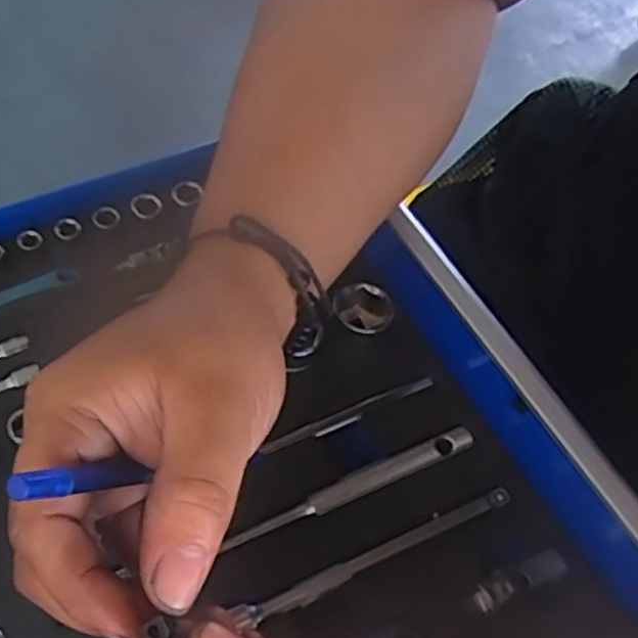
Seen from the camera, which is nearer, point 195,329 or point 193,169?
point 195,329

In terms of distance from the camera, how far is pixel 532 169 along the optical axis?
1.549 feet

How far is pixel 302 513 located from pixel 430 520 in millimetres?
56

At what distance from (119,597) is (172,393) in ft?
0.195

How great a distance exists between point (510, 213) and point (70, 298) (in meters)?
0.265

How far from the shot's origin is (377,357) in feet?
1.148

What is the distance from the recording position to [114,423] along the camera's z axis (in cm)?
19.6

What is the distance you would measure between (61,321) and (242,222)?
0.129 meters

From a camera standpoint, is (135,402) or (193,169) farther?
(193,169)

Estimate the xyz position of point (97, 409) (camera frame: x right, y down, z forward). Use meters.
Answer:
(-0.064, 0.026, 0.194)

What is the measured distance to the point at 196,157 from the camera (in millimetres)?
389

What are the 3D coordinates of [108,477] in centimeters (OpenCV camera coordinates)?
(-6.1, 4.6, 19.3)

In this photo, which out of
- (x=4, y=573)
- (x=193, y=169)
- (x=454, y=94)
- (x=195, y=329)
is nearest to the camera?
(x=195, y=329)

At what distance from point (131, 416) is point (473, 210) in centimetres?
33.1

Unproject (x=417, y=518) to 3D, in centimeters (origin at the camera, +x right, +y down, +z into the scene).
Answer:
(4.3, 8.9, 31.0)

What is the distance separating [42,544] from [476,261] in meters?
0.341

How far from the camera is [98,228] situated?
36.0 centimetres

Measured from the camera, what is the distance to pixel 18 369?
0.310 meters

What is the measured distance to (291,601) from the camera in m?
0.278

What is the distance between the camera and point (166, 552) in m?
0.175

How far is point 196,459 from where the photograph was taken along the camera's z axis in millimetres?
187

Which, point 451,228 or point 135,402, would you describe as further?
point 451,228

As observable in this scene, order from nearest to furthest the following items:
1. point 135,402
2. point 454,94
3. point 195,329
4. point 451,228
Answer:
point 135,402 < point 195,329 < point 454,94 < point 451,228
